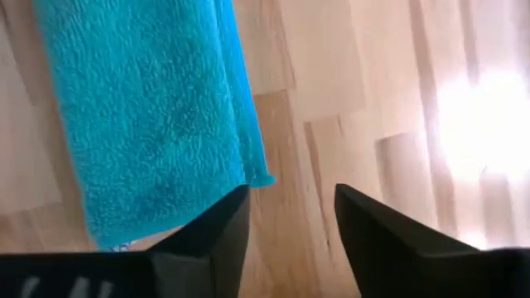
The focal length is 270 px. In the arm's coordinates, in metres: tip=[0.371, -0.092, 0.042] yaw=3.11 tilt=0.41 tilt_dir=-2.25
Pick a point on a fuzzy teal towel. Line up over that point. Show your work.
Fuzzy teal towel: pixel (146, 55)
Spot straight below the gripper: (265, 178)
Gap right in the image ≈ -0.062 m
Gap up in the image ≈ 0.062 m
Image right, in the arm's axes = (cos(yaw), sin(yaw)) = (cos(3.11), sin(3.11)) = (-1.000, 0.032)
Image up, in the arm's axes = (-sin(yaw), cos(yaw)) = (-0.032, -1.000)
Move = gap right * image right + gap up * image up = -0.062 * (-1.000, 0.032) + 0.062 * (-0.032, -1.000) = (0.060, -0.064) m
Goal = tip + move = (0.371, -0.092) + (0.060, -0.064) = (0.431, -0.156) m
Length of the move = sqrt(0.060^2 + (-0.064)^2) = 0.088 m
Already lined up (within 0.02 m)? 0.088 >= 0.02, so no
